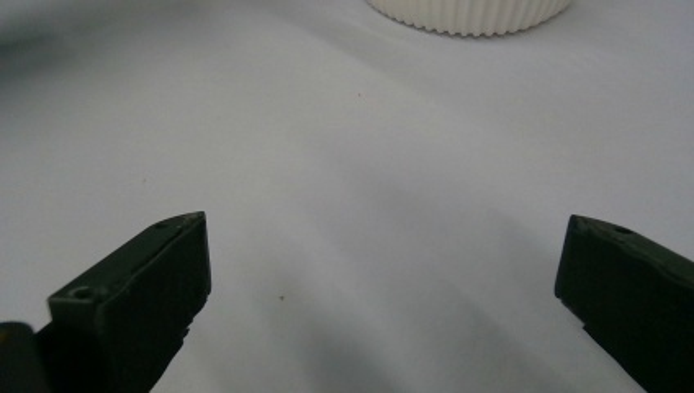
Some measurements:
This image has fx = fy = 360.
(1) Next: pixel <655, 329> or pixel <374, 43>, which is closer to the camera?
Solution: Closer: pixel <655, 329>
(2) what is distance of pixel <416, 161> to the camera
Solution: 16.0 cm or so.
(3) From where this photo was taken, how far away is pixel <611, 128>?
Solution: Its depth is about 15.7 cm.
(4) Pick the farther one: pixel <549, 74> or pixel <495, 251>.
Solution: The farther one is pixel <549, 74>.
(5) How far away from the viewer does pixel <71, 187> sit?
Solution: Somewhere near 18.1 cm.
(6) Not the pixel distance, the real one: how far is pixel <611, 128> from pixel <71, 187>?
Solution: Somewhere around 26.1 cm.
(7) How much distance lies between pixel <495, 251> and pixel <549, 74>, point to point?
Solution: Roughly 11.1 cm.
